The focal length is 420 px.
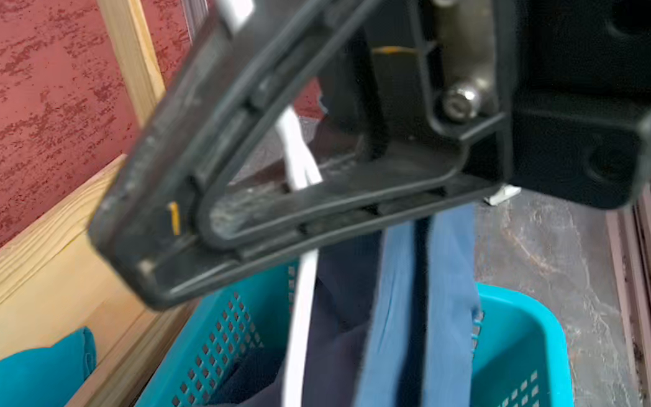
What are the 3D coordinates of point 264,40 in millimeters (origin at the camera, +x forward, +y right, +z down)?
(60, -9, -22)

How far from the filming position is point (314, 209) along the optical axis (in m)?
0.076

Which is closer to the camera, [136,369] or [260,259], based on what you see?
[260,259]

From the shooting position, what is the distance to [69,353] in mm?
387

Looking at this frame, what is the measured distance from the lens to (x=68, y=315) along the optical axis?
446 millimetres

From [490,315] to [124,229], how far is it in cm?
32.9

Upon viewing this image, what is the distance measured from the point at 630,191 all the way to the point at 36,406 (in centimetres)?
45.8

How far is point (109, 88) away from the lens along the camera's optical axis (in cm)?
63.2

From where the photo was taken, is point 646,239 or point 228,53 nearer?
point 228,53

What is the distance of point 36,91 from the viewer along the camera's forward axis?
1.713 feet

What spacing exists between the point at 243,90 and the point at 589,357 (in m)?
0.461

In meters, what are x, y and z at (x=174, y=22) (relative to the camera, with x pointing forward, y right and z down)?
(0.740, -0.276, -0.308)

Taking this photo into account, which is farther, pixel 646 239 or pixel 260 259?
pixel 646 239

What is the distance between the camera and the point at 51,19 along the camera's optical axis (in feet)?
1.717

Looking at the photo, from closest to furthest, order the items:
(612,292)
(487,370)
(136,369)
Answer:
(487,370)
(136,369)
(612,292)

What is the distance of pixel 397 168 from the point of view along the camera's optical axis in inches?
3.52

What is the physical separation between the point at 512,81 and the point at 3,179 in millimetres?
614

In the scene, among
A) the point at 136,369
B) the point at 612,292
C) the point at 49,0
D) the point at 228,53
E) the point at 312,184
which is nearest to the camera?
the point at 228,53

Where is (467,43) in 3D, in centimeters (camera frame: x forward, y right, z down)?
(7.8, 2.5, -2.7)

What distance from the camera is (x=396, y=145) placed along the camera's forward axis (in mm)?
94

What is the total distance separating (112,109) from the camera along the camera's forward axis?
2.117 feet

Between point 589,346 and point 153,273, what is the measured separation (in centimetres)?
46.6

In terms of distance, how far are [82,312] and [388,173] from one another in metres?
0.476
